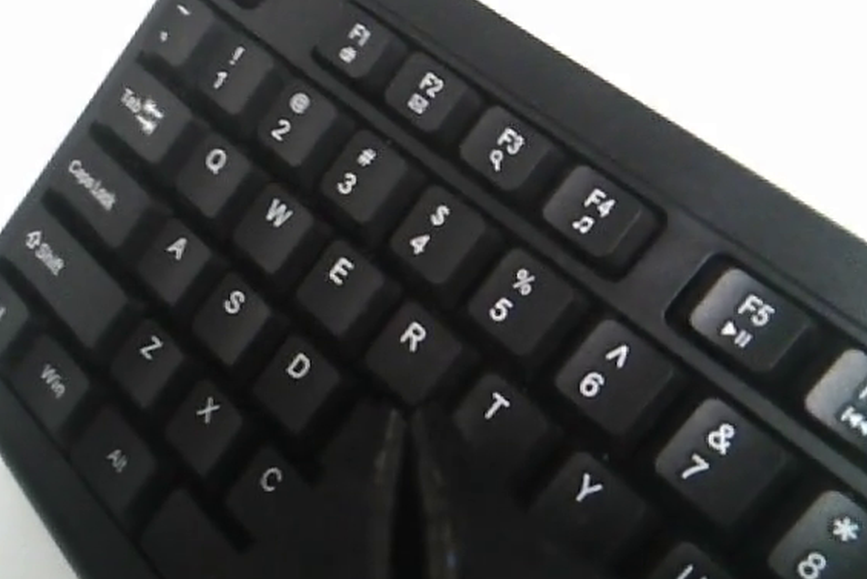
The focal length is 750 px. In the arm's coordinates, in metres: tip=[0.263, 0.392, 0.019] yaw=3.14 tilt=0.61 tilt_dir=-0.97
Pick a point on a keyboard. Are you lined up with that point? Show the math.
Keyboard: at (333, 192)
Spot straight below the gripper: (427, 493)
Gap right in the image ≈ -0.019 m
Gap up in the image ≈ 0.054 m
Image right, in the arm's axes = (cos(yaw), sin(yaw)) = (cos(3.14), sin(3.14)) = (-1.000, 0.002)
Image up, in the arm's axes = (-sin(yaw), cos(yaw)) = (-0.002, -1.000)
Move = gap right × image right + gap up × image up = -0.019 × (-1.000, 0.002) + 0.054 × (-0.002, -1.000) = (0.019, -0.054) m
New position = tip + move = (0.263, 0.392) + (0.019, -0.054) = (0.282, 0.338) m
Distance to move = √(0.019² + (-0.054)²) = 0.057 m
Lined up (within 0.02 m)? 0.057 ≥ 0.02, so no
